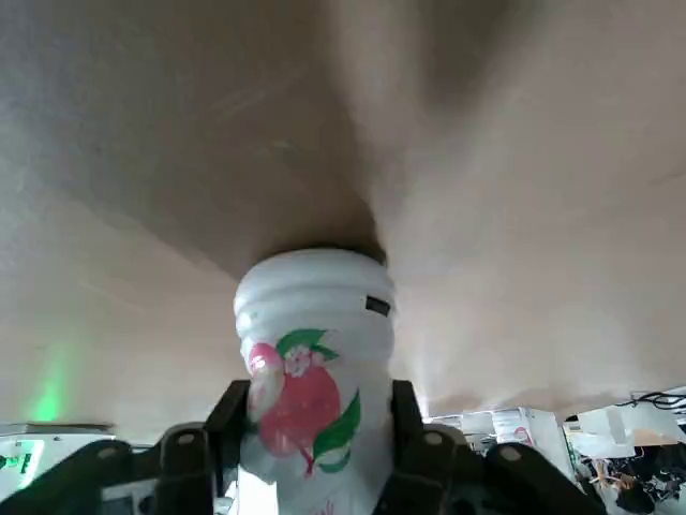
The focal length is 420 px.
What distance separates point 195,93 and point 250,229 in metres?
0.06

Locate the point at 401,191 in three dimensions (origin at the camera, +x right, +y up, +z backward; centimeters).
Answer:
(1.7, 2.1, -12.2)

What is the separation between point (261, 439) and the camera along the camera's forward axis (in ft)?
0.39

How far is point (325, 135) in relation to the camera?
3.92 inches

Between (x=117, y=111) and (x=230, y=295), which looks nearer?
(x=117, y=111)

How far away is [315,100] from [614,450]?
1.16 meters

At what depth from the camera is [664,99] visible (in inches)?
3.73

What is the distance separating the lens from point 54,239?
0.13 meters

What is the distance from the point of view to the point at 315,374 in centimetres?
12.4

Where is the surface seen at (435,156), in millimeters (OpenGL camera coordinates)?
(24, 28, -108)

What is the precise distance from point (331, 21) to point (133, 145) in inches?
2.21

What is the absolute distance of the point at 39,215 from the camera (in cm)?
12.1

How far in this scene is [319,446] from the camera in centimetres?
11.5

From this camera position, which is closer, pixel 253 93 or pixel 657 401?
pixel 253 93

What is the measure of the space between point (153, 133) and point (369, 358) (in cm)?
8.8

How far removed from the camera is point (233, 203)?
0.401 ft

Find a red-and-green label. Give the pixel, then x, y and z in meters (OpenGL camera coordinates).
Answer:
(312, 393), at (-0.009, -0.038, -0.122)

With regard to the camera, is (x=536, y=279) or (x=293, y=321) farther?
(x=536, y=279)
